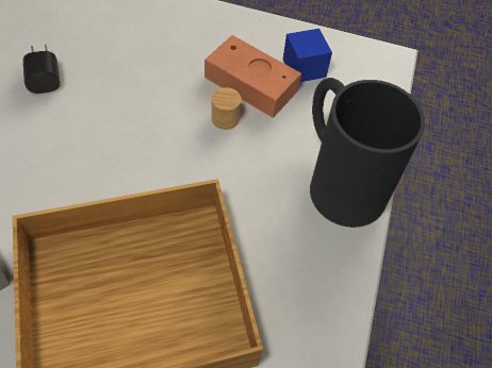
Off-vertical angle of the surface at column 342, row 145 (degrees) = 0
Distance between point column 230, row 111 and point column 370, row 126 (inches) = 4.9
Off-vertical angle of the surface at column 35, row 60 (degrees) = 88
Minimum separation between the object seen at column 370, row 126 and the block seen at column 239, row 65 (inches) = 1.6
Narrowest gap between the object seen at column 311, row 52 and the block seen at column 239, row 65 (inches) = 0.2
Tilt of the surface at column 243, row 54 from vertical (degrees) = 90
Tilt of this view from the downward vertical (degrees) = 32
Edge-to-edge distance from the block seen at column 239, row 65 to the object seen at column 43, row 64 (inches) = 5.4
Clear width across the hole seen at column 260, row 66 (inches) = 0.9
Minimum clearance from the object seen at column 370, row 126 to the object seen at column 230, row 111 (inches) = 2.6
